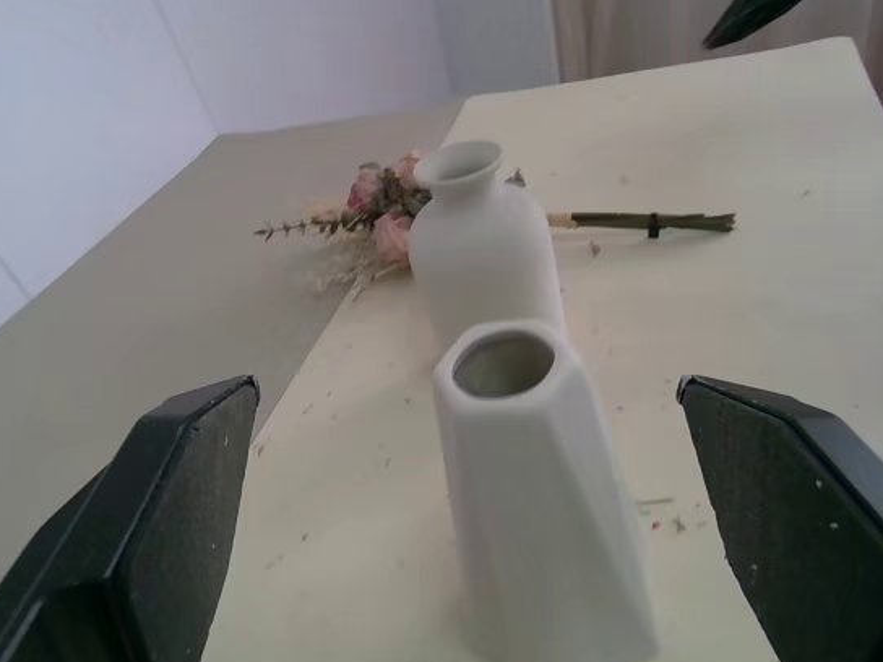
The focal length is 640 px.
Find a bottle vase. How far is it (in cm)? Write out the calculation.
Pixel: (484, 242)
Edges: (410, 251), (550, 233)
Apparent span = √((550 - 410)² + (251 - 233)²) = 141 px
Real span ≈ 7.3 cm
Depth = focal length × real span / apparent span = 640 × 7.3 / 141 = 33.1 cm
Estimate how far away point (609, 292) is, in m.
0.427
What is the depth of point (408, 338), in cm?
45.2
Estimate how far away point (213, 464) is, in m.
0.084
